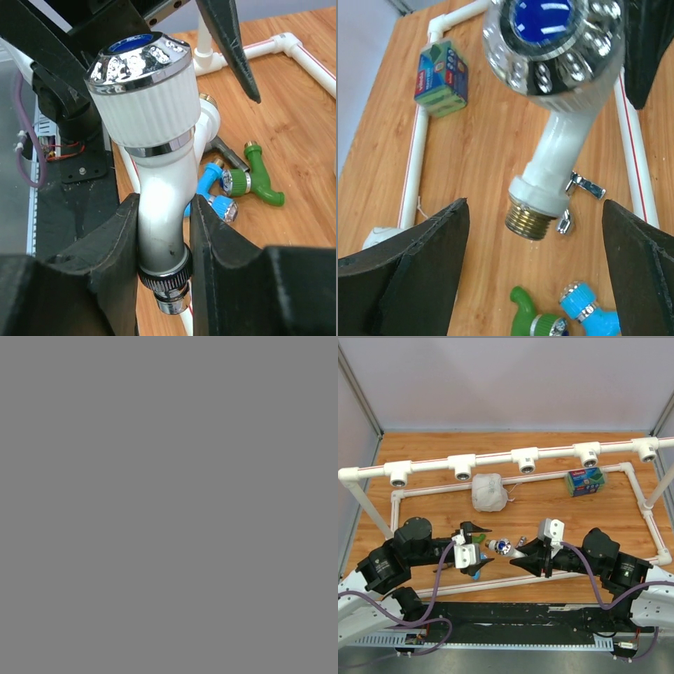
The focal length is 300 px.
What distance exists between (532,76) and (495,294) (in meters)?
0.386

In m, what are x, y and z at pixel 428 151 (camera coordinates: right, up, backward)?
(-0.146, 0.031, -0.592)

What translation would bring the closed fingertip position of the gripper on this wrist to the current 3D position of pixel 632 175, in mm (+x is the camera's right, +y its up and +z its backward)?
(138, 10, -202)

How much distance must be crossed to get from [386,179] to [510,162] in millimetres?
284

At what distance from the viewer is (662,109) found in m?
0.384

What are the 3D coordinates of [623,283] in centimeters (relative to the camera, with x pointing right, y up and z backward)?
(4.4, -4.3, -10.7)

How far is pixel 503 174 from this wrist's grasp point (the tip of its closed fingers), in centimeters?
33.1

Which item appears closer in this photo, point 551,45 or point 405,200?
point 551,45

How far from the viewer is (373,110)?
747 millimetres

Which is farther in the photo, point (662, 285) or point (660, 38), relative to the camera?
point (660, 38)

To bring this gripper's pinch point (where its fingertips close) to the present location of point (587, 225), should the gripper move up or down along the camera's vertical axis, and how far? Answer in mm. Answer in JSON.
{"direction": "down", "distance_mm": 54}

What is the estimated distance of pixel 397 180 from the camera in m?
0.605

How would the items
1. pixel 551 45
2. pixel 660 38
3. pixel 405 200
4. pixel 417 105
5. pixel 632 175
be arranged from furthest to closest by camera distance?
pixel 417 105
pixel 405 200
pixel 632 175
pixel 660 38
pixel 551 45

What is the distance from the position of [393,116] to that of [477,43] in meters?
0.244

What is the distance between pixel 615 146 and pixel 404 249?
1.184 feet

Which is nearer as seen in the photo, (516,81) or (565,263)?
(516,81)

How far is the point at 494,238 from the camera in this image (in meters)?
0.442

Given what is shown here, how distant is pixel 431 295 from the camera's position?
98mm

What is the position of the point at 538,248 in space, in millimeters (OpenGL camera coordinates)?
(44, -108, -401)

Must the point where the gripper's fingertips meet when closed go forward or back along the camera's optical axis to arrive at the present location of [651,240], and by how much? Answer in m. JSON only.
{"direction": "back", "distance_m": 0.058}

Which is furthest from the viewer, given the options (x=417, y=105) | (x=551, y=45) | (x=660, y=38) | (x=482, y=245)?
(x=417, y=105)

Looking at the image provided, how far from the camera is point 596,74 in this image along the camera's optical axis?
0.239 ft

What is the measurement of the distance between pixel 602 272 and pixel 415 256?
31.3 centimetres

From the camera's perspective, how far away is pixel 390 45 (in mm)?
834

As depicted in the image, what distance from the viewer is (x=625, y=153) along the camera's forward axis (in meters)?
0.371

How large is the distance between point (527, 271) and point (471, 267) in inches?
3.57

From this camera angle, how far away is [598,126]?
42.3cm
